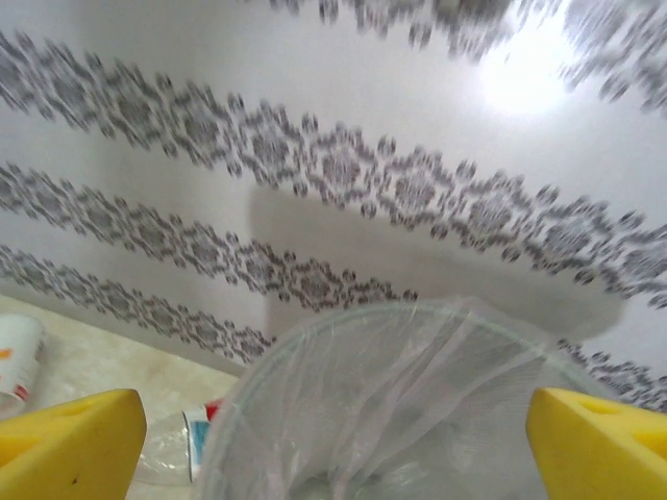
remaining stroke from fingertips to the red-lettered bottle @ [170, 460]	23.1 cm.
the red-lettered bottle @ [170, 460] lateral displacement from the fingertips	Left 17.7 cm.
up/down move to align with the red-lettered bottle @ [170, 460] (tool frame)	Down 32.1 cm.
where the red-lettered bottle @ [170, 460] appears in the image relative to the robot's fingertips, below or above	Below.
